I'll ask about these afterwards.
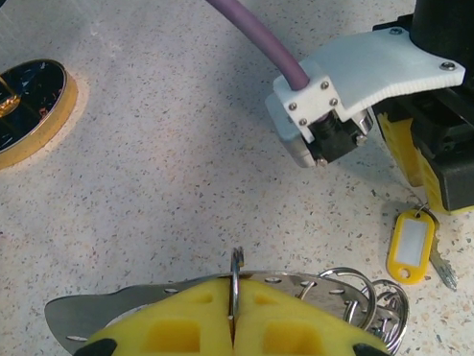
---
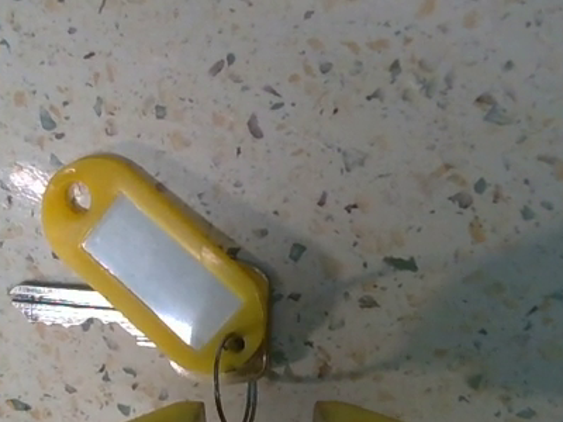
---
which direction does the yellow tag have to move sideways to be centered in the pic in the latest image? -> Right.
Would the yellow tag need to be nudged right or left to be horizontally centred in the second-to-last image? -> Left.
